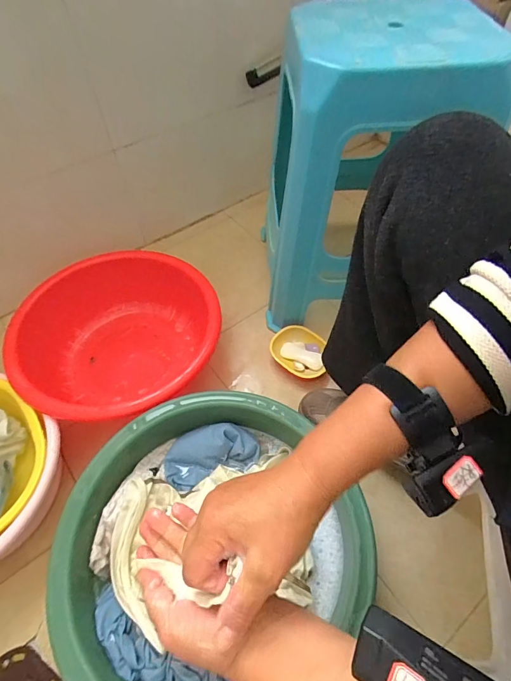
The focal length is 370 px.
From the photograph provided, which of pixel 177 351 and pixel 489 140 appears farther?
pixel 177 351

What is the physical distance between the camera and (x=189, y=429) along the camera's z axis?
1.890 ft

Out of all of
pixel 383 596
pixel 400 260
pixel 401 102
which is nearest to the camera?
pixel 400 260

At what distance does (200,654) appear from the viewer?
0.25 meters

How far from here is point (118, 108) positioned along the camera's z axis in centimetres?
71.6

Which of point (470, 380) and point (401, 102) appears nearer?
point (470, 380)

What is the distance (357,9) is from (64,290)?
693 millimetres

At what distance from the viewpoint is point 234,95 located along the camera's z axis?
86.1cm

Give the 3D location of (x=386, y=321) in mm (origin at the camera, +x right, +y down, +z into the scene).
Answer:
(143, -20, 403)

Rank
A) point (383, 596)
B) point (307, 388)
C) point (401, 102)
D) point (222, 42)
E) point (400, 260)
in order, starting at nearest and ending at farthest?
point (400, 260) < point (401, 102) < point (383, 596) < point (307, 388) < point (222, 42)

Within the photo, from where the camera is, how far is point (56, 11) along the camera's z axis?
1.933ft

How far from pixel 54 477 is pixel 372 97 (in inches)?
26.05

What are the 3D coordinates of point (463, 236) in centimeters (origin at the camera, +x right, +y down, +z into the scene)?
(17.4, -8.8, 30.9)

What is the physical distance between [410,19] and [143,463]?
0.73 m

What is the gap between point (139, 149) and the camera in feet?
2.67

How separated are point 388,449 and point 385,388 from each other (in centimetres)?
4.4

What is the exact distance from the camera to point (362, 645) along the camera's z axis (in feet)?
0.64

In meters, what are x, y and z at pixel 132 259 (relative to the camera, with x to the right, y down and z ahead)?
(-0.253, -0.167, 0.754)

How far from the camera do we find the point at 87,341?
782mm

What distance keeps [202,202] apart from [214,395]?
658mm

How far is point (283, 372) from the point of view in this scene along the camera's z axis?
72.2cm

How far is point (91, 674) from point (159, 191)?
2.963 feet

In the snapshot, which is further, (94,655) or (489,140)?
(94,655)
